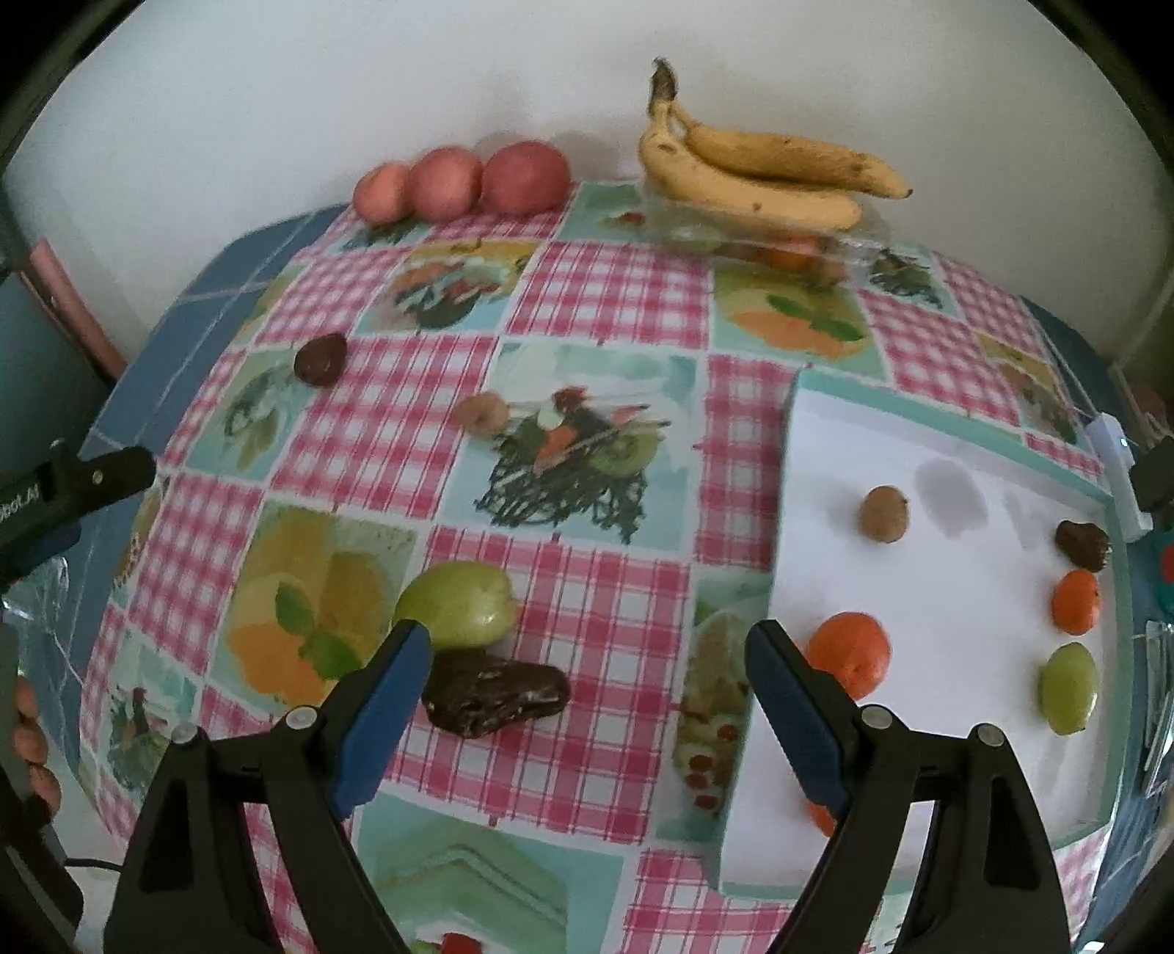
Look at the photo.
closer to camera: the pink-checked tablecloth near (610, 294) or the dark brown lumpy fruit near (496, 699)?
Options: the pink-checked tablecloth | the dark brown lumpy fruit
the dark brown lumpy fruit

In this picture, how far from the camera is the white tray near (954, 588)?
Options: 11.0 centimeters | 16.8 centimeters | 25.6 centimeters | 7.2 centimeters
16.8 centimeters

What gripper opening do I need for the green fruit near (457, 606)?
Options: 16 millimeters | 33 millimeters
33 millimeters

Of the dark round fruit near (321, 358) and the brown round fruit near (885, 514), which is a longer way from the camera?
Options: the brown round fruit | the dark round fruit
the dark round fruit

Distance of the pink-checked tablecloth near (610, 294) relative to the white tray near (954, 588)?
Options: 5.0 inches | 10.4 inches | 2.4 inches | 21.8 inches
10.4 inches

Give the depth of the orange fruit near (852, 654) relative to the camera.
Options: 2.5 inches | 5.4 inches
5.4 inches

